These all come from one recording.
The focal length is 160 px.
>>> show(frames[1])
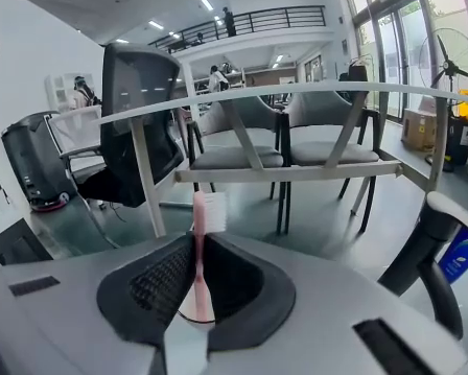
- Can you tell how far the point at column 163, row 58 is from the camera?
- 1.5 feet
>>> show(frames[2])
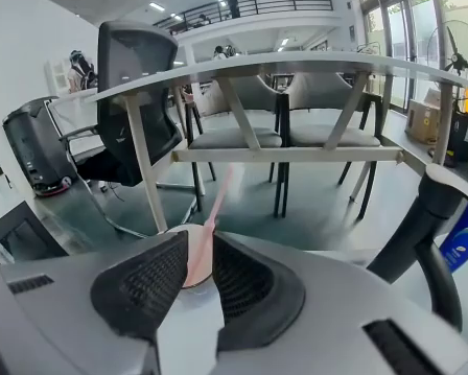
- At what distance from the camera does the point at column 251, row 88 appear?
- 2.4 feet
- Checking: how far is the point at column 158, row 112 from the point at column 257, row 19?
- 15.9 feet
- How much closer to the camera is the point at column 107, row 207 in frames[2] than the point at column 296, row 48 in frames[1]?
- 9.1 feet
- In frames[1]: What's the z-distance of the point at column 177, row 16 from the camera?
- 10.0 feet
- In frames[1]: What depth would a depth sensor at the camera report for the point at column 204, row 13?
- 10.2 feet
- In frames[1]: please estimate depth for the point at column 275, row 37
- 10.7 feet
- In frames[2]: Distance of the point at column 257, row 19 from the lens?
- 9.4 feet
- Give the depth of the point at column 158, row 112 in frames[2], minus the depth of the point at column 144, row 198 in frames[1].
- 0.4 feet
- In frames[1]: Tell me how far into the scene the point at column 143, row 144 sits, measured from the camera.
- 1.4 feet
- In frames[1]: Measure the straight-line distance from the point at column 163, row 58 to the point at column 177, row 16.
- 19.3 feet
